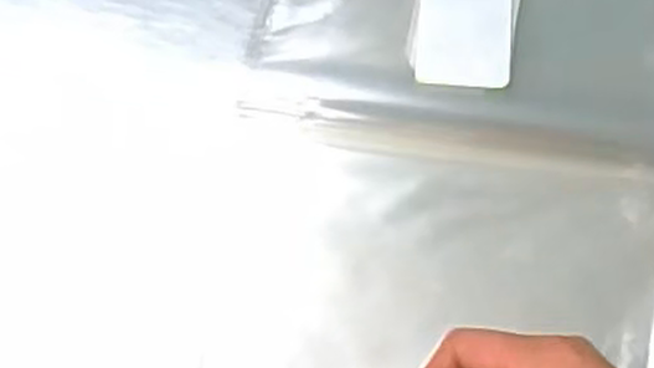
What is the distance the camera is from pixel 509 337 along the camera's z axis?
1.225 ft

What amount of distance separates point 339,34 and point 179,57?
89 millimetres

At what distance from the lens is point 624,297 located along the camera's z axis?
515 mm

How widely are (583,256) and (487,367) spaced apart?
173mm

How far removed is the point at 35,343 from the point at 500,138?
277 millimetres

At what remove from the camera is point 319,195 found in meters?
0.538

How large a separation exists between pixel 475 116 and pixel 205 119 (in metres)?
0.148

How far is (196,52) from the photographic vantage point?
0.551m

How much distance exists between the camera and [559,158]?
0.529 m

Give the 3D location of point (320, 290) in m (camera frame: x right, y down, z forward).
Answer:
(-0.003, 0.058, 0.535)

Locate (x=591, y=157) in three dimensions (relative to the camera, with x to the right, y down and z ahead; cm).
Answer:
(14.6, -1.5, 52.5)

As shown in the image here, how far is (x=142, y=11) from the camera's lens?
0.565m

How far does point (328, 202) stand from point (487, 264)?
0.309 feet

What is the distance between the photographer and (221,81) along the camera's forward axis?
1.790 ft

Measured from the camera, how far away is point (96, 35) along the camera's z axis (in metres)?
0.561

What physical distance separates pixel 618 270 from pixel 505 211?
0.229ft

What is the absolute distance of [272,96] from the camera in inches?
21.29

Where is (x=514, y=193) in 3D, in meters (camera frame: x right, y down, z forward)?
(0.104, 0.005, 0.533)
